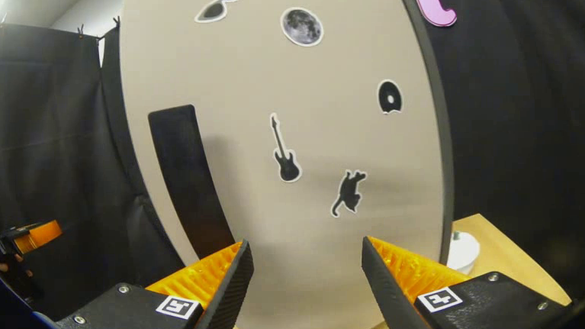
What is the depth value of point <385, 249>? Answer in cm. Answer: about 13.0 centimetres
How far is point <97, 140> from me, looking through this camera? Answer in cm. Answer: about 64.4 centimetres
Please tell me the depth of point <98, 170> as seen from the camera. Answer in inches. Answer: about 24.6 inches
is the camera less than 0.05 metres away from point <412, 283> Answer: no
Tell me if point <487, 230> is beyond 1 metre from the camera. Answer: no
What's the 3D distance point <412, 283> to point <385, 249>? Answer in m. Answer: about 0.039 metres
